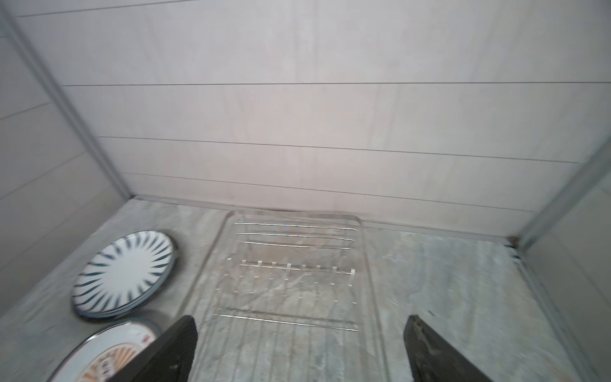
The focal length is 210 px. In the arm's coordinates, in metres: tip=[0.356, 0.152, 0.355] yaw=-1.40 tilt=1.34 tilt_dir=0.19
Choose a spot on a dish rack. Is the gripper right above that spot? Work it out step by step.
Dish rack: at (281, 305)
Spot straight below the gripper: below the image
Error right in the image: about -0.048 m
Error up in the image: about 0.179 m
Image right, in the arm's axes = (cos(yaw), sin(yaw)) = (cos(-1.40), sin(-1.40)) = (0.170, -0.985)
Image up, in the arm's axes = (-sin(yaw), cos(yaw)) = (0.985, 0.170)
Move = error right * image right + error up * image up = -0.048 * (0.170, -0.985) + 0.179 * (0.985, 0.170) = (0.168, 0.078) m
Goal = tip + move = (0.356, 0.152) + (0.168, 0.078) = (0.524, 0.230) m
Length of the move = sqrt(0.168^2 + 0.078^2) = 0.185 m
Lined up (within 0.02 m)? 0.185 >= 0.02, so no
